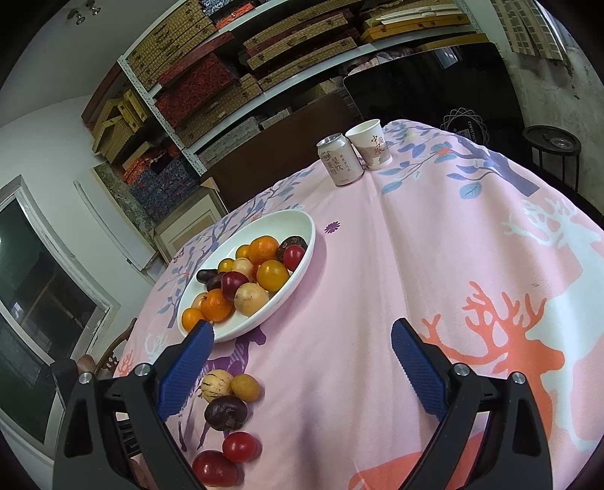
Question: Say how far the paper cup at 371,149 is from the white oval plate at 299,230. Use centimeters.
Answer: 20.5 cm.

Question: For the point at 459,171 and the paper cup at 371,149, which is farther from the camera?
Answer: The paper cup at 371,149.

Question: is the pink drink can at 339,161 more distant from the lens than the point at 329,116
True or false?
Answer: False.

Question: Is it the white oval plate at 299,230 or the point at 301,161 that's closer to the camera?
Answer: The white oval plate at 299,230.

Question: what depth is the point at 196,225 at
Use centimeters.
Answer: 130.4 cm.

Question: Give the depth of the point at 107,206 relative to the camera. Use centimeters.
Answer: 111.6 cm.

